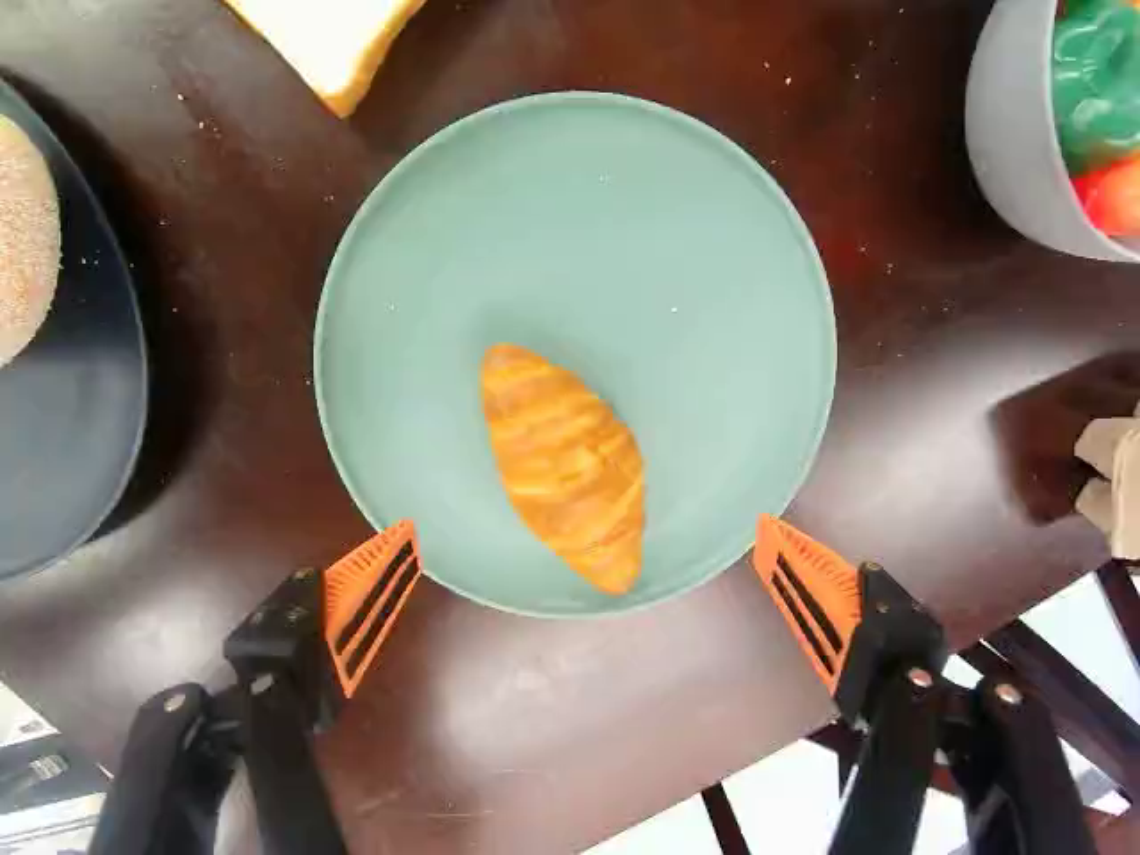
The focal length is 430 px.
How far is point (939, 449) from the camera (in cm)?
26.7
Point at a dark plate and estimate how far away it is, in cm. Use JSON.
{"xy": [100, 355], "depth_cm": 18.7}
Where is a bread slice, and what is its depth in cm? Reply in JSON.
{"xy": [333, 40], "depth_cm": 15.9}
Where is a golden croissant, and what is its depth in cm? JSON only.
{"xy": [567, 458], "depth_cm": 19.2}
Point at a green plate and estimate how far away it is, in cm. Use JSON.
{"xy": [592, 230], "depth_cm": 19.9}
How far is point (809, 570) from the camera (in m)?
0.140
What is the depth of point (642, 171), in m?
0.193
